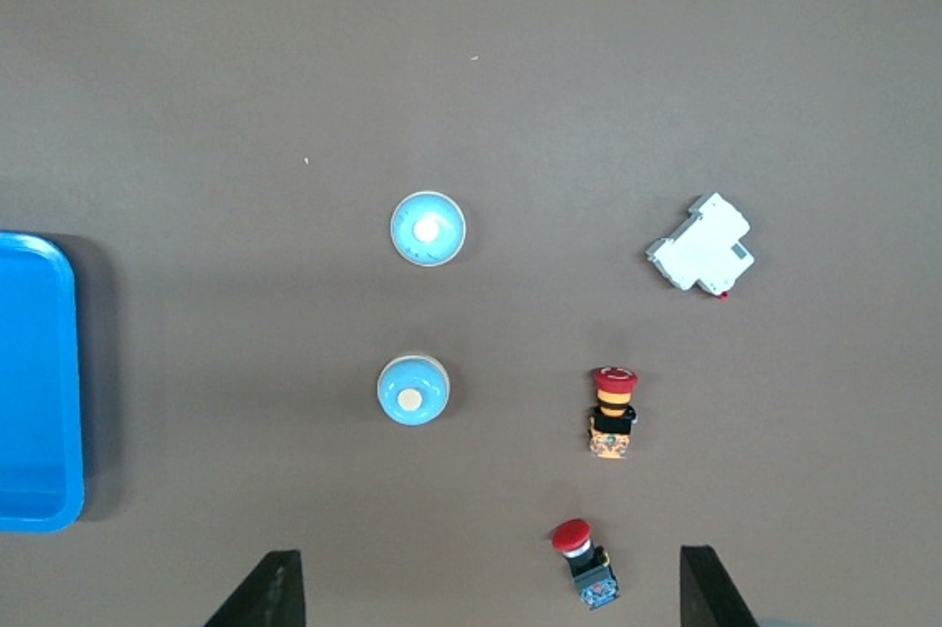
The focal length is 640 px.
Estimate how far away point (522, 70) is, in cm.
54.1
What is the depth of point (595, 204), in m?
0.563
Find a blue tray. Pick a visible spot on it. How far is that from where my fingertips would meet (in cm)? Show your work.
Where the fingertips would meet: at (491, 560), depth ~ 16.4 cm
Blue tray: at (42, 464), depth ~ 58.2 cm
Ahead = object depth - fingertip depth = 58.2 - 16.4 = 41.8 cm
Right of the fingertips ~ -44.0 cm
Down from the fingertips ~ 6.6 cm
Straight-line distance = sqrt(ahead**2 + right**2 + down**2) = sqrt(41.8**2 + (-44.0)**2 + 6.6**2) = 61.0 cm
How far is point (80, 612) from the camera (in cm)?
61.2
